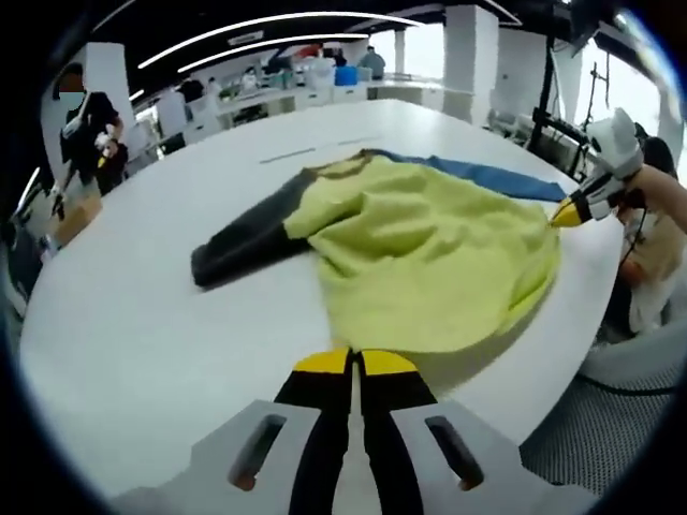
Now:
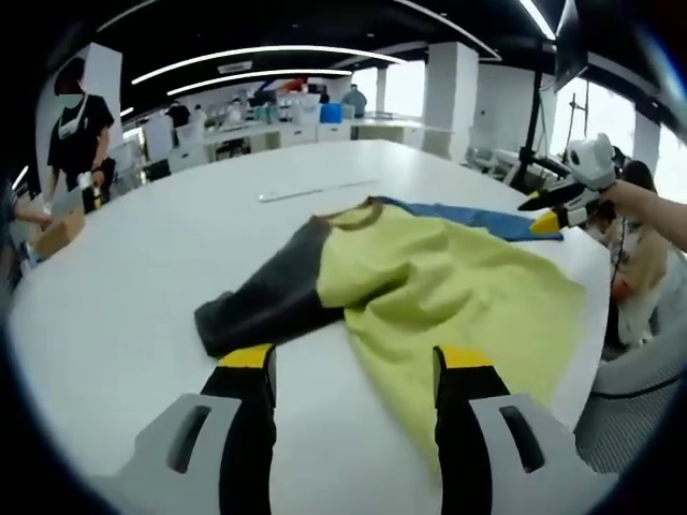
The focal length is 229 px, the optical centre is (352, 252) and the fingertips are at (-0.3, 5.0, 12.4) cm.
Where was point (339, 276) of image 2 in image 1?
[307, 213]
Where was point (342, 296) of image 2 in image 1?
[305, 229]
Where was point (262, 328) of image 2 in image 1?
[239, 259]
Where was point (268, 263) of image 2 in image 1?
[252, 208]
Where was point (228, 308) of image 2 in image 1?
[212, 245]
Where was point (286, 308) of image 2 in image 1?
[258, 241]
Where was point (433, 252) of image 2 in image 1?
[405, 193]
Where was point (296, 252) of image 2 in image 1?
[276, 197]
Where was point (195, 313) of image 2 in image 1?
[191, 257]
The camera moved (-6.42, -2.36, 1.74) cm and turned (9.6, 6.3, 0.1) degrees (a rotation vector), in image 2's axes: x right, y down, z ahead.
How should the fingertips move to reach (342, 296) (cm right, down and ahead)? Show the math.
Same point in image 1: (305, 229)
Lens distortion: small
Corrected for the turn = (305, 229) rotated by (-9.6, -6.3, -0.1) degrees = (278, 268)
Disparity in x = 278 - 342 = -64 px
Pixels from centre = 278 - 352 = -74 px
Depth = (focal length * move right - pixels from centre * move ahead) / disparity = (229 * (-6.42) - (-74) * 1.74) / (-64) = (-1470.18 - (-128.76)) / (-64) = -1341.42 / (-64) = 21.0 cm
Right of the camera = (x - centre x) * depth / focal length = (342 - 352) * 21.0 / 229 = -0.9 cm
Down from the camera = (y - centre y) * depth / focal length = (296 - 252) * 21.0 / 229 = 4.0 cm
From the fingertips = (right, down, depth) - fingertips = (-0.9, 4.0, 21.0) - (-0.3, 5.0, 12.4) = (-0.6, -1.0, 8.6) cm
Between the fingers? no
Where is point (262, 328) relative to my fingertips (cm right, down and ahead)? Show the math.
Same point in image 1: (239, 259)
Lens distortion: too large to triangulate
Estimated depth: about 18.3 cm
Right of the camera: about -8.0 cm
Down from the camera: about 6.8 cm
From the fingertips = (right, down, depth) - fingertips = (-8.0, 6.8, 18.3) - (-0.3, 5.0, 12.4) = (-7.7, 1.8, 5.9) cm
Between the fingers? no
